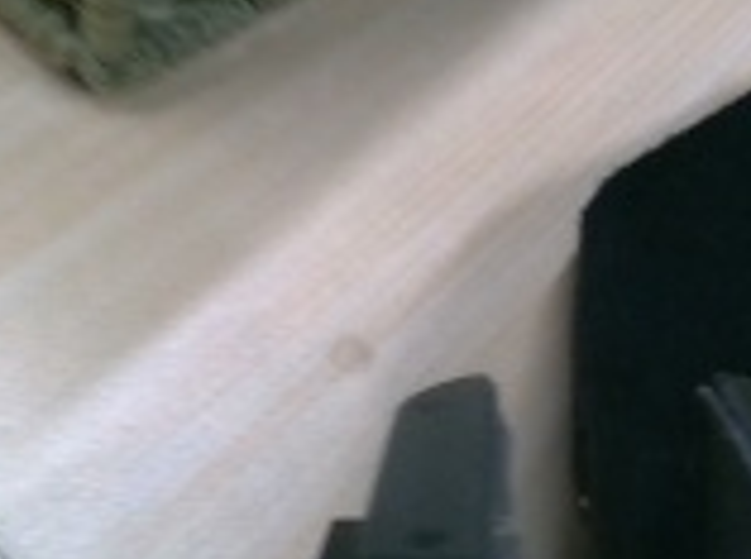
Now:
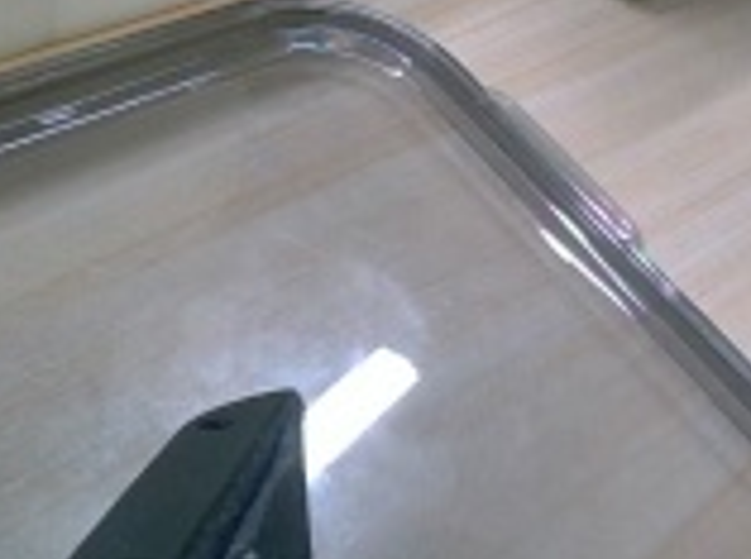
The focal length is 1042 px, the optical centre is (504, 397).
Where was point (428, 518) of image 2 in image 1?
out of view
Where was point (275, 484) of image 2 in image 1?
on the gripper
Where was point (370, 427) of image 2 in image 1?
out of view
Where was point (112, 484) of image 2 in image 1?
out of view
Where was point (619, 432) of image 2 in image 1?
out of view
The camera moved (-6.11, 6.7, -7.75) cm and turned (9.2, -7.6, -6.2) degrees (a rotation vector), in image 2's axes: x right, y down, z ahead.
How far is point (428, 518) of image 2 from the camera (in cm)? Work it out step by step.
In image 1: out of view, so can't triangulate
Depth by eye ≈ 15.1 cm
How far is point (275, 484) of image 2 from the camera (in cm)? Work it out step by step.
In image 1: it moves with the camera, so can't triangulate
Depth by eye ≈ 8.9 cm
